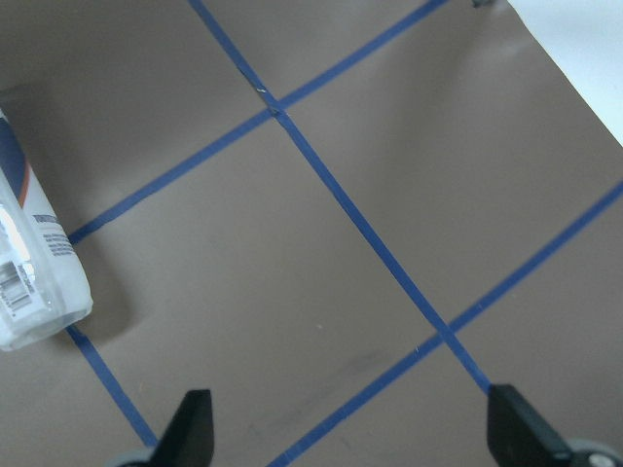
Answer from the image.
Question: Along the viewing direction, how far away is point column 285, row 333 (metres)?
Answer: about 0.369 m

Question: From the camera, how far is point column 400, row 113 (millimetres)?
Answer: about 402 mm

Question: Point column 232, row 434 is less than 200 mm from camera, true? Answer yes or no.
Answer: no

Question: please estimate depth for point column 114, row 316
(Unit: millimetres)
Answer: about 361 mm

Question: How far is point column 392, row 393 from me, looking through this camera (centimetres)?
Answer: about 36.8 cm

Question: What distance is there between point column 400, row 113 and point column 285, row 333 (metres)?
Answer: about 0.216 m

